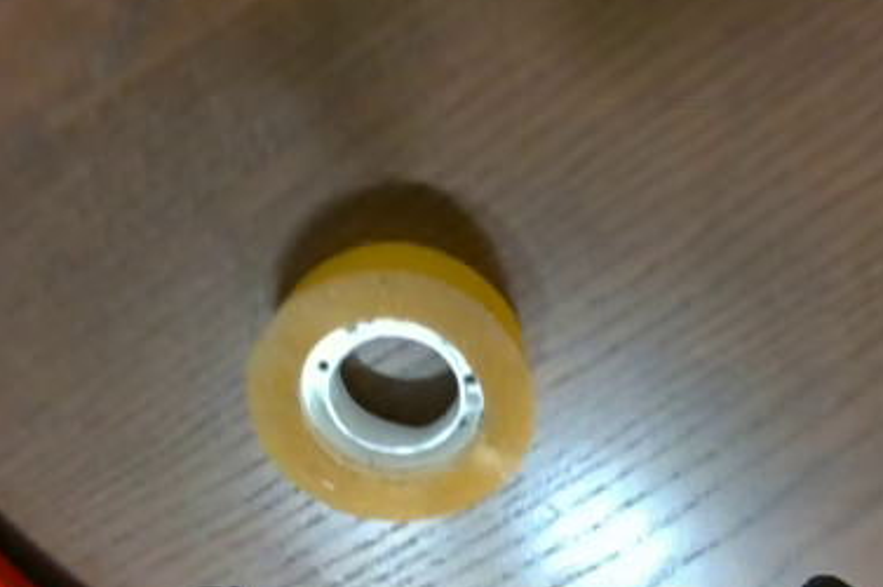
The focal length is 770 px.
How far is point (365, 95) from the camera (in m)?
0.143
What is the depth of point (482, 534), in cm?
18.3
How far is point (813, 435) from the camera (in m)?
0.177
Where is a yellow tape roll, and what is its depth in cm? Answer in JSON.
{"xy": [398, 473], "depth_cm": 15.7}
